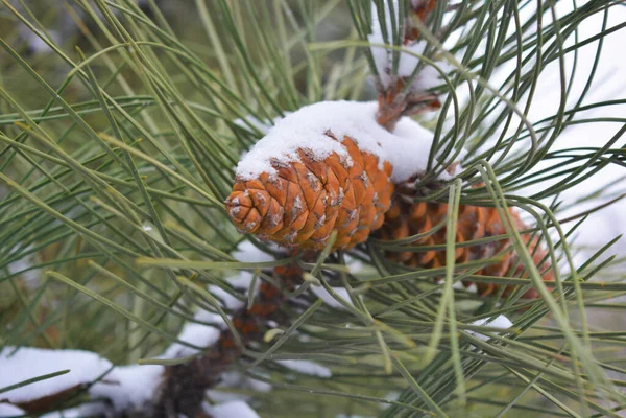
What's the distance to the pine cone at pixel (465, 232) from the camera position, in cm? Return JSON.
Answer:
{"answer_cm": 33.1}
